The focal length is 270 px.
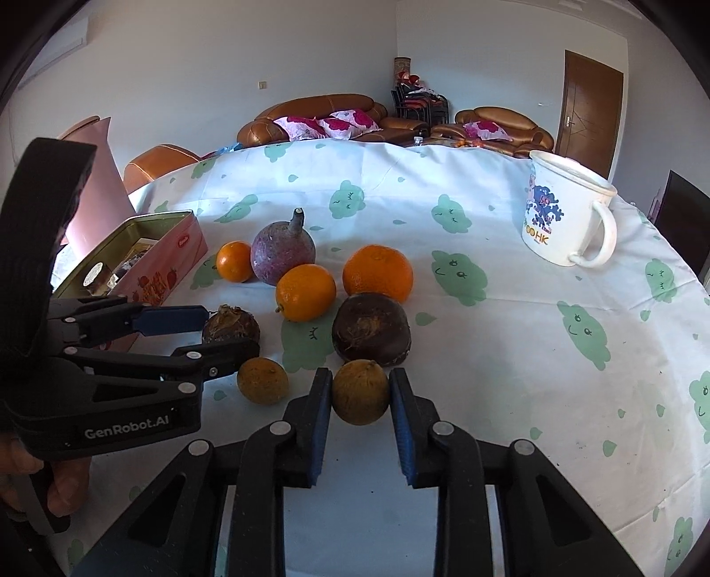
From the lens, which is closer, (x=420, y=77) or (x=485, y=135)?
(x=485, y=135)

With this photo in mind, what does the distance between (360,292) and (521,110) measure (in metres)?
4.131

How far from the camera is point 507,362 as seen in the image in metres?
0.148

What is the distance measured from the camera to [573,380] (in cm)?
13.3

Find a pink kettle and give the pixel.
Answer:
(96, 195)

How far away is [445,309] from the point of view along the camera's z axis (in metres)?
0.181

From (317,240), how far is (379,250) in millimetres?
97

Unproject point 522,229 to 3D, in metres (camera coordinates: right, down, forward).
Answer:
(0.179, -0.083, 0.251)

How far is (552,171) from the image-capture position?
0.171m

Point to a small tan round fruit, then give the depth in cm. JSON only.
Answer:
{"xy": [360, 393], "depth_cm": 10.5}

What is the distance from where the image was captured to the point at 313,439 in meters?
0.072

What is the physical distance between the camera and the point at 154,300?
19.4cm

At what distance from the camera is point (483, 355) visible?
0.504 feet

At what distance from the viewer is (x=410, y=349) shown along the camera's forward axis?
0.161 m

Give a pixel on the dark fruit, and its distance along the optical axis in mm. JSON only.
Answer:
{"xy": [231, 326], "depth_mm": 152}

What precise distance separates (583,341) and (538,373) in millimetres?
60

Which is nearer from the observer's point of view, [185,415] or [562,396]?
[185,415]

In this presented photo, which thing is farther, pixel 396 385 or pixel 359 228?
pixel 359 228

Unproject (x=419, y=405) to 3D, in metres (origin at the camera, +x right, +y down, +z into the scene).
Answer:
(0.022, 0.035, 0.090)

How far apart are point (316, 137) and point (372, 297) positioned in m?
2.398
